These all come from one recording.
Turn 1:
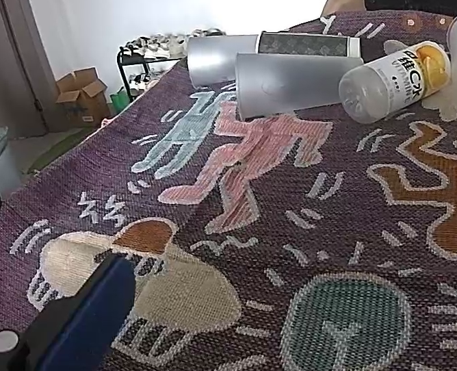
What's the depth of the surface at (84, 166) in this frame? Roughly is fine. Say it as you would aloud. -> fifty centimetres
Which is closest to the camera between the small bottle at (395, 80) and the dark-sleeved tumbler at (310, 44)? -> the small bottle
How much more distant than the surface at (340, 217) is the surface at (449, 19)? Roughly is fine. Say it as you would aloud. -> twenty-three centimetres
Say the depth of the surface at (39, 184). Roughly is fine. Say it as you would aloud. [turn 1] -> forty-six centimetres
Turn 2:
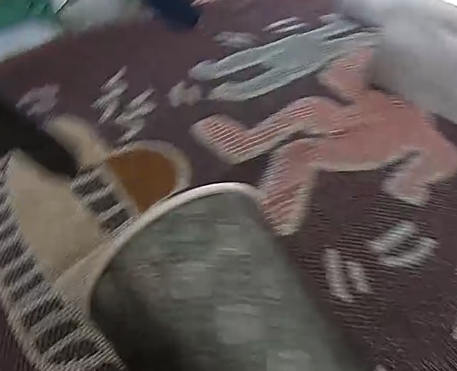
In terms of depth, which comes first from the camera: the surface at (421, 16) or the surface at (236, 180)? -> the surface at (236, 180)
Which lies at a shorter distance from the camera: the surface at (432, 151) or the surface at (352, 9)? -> the surface at (432, 151)
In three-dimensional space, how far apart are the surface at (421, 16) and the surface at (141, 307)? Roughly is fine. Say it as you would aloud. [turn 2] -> thirty-two centimetres
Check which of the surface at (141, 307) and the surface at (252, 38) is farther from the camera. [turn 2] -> the surface at (252, 38)
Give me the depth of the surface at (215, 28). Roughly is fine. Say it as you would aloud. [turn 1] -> two hundred sixteen centimetres
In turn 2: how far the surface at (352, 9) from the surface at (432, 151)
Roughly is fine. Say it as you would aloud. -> twenty-five centimetres
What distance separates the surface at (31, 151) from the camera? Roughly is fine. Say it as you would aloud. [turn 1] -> two hundred eighty-six centimetres
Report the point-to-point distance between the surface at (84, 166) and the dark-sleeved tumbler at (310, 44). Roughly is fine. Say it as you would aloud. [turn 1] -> thirty-three centimetres
